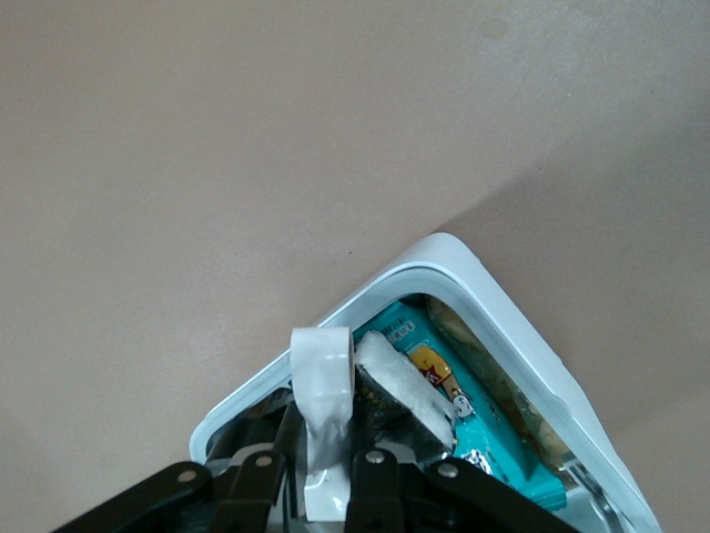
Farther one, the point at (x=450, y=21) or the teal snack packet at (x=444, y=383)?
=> The point at (x=450, y=21).
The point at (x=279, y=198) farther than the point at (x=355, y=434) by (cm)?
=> Roughly 14.6 centimeters.
